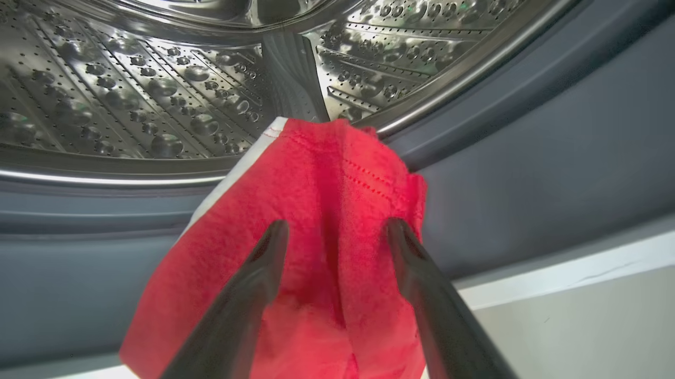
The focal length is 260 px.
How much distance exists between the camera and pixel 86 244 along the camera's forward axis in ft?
0.444

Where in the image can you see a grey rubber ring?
[527,157]

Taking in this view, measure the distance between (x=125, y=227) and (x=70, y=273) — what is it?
0.034 m

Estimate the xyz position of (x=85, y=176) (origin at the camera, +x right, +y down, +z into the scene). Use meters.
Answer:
(-0.153, -0.004, 0.150)

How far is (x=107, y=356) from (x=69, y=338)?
0.020 m

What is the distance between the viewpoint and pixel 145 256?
14.5 centimetres

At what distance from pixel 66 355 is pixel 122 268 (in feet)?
0.143

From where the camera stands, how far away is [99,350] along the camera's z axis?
114 millimetres

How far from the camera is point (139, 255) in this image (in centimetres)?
14.4

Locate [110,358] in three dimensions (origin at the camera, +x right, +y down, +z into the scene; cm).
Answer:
(-10.6, 8.3, 11.3)

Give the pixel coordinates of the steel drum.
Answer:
(132,105)

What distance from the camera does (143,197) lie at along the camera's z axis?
0.160 metres

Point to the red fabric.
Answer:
(326, 211)

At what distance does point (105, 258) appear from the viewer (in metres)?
0.136

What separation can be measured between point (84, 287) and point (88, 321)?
0.058 feet

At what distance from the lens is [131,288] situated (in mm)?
133

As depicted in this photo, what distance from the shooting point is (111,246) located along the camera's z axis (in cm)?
14.1
